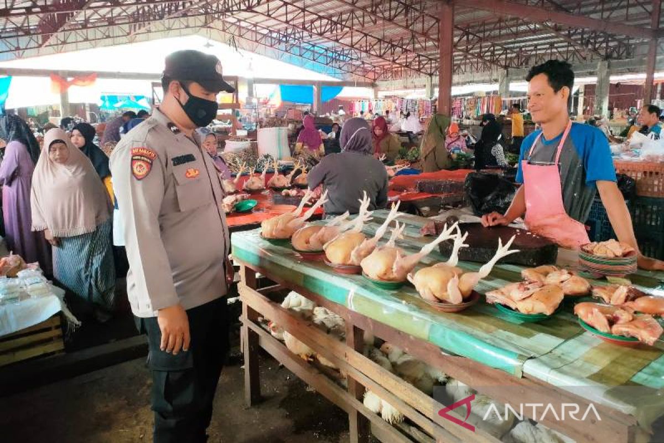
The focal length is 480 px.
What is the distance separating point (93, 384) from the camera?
3240 millimetres

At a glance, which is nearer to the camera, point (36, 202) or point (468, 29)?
point (36, 202)

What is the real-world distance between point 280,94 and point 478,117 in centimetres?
790

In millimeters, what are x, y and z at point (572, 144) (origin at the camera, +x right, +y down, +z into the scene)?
(1146, -367, 2291)

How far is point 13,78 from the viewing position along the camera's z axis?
1062 cm

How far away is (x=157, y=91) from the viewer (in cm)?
889

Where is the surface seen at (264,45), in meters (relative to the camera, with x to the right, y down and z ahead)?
(-3.02, -7.83, 21.48)

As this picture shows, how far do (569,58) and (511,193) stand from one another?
1845cm

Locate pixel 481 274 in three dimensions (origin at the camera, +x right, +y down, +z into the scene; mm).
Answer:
(464, 166, 1498)

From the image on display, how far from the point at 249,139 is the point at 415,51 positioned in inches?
546

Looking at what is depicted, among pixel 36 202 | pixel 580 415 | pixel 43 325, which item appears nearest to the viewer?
pixel 580 415

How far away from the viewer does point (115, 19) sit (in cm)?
1593

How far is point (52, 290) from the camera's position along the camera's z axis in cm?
342

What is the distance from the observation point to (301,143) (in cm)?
881

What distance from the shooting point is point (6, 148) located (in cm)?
450

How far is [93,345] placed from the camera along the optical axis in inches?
147

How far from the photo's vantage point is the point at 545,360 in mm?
1212

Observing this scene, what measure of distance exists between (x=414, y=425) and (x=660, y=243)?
320 centimetres

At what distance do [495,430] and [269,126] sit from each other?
948 centimetres

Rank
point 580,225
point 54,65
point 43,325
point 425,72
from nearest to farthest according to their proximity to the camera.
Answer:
point 580,225
point 43,325
point 54,65
point 425,72

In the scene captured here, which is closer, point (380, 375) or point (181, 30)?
point (380, 375)

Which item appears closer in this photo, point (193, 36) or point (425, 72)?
point (193, 36)

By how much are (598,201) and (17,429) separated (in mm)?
4521
